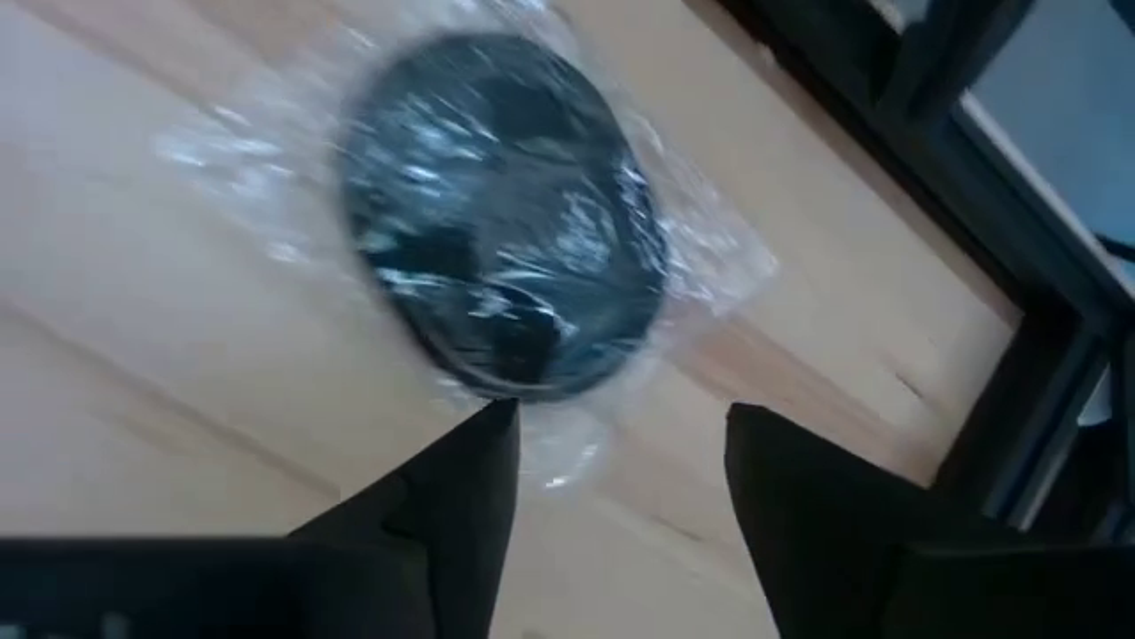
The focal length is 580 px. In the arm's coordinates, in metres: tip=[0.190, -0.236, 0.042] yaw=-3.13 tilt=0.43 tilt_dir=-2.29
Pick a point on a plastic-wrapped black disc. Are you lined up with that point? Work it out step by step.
Plastic-wrapped black disc: pixel (499, 205)
Going straight down, the gripper lands at: (551, 382)
Offset right in the picture ≈ -0.014 m
Offset up in the picture ≈ 0.047 m
Picture right, in the arm's axes = (cos(yaw), sin(yaw)) = (cos(-3.13), sin(-3.13)) = (-1.000, -0.012)
Picture up, in the arm's axes = (-sin(yaw), cos(yaw)) = (0.012, -1.000)
Move = offset right · picture right + offset up · picture up = -0.014 · (-1.000, -0.012) + 0.047 · (0.012, -1.000) = (0.015, -0.047) m
New position = tip + move = (0.190, -0.236) + (0.015, -0.047) = (0.205, -0.283) m
Distance to move = √(0.015² + (-0.047)²) = 0.049 m
Lined up (within 0.02 m)? 0.049 ≥ 0.02, so no
